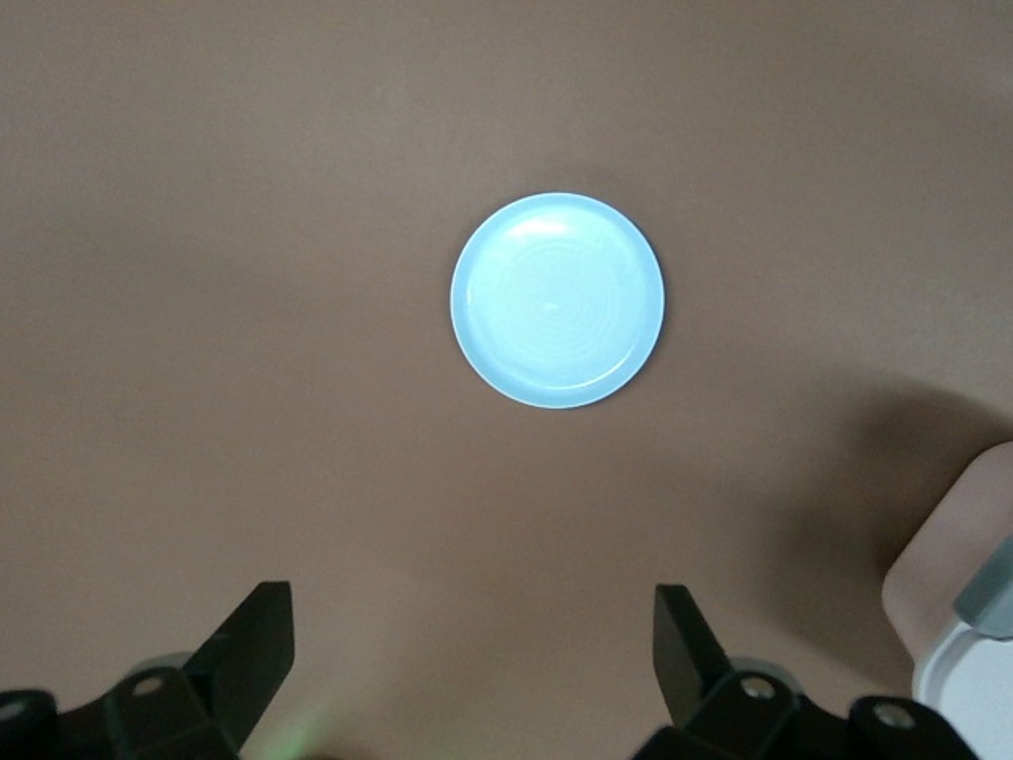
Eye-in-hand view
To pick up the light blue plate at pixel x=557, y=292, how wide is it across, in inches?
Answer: Probably around 7.3 in.
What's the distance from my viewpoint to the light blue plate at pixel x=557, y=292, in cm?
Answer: Estimated at 53.9 cm.
